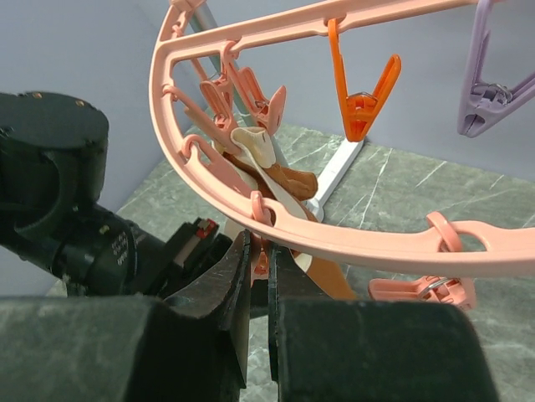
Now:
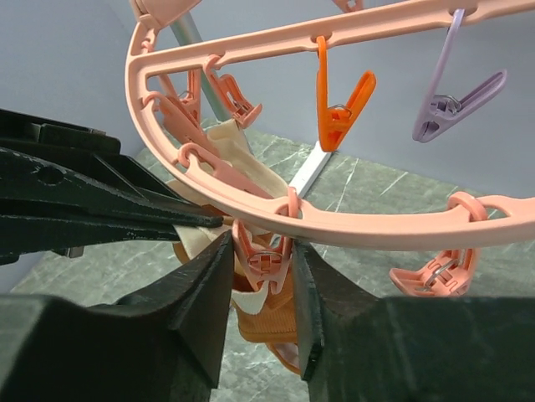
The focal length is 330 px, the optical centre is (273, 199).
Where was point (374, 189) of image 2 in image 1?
[410, 180]
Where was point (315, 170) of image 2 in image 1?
[346, 162]
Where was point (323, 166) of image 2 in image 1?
[355, 157]
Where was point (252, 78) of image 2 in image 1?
[279, 69]
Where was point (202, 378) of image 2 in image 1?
on the gripper
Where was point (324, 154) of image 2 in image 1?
[355, 145]
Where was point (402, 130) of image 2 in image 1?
[439, 115]
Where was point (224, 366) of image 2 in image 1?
[253, 362]
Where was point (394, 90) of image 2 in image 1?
[429, 73]
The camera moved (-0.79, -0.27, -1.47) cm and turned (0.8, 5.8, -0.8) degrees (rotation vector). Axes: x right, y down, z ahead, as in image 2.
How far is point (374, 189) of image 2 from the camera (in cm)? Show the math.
In image 1: (410, 180)
Lens distortion: small
Without the rotation = (410, 180) rotated by (-0.8, -5.8, 0.8) degrees = (372, 187)
Parallax in x = 372 - 374 = -2 px, too small to triangulate
Depth ≈ 56.6 cm
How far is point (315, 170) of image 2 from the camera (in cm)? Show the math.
In image 1: (346, 162)
Lens distortion: small
Without the rotation = (346, 162) rotated by (-0.8, -5.8, 0.8) degrees = (312, 168)
Parallax in x = 312 - 315 = -3 px, too small to triangulate
Depth ≈ 61.2 cm
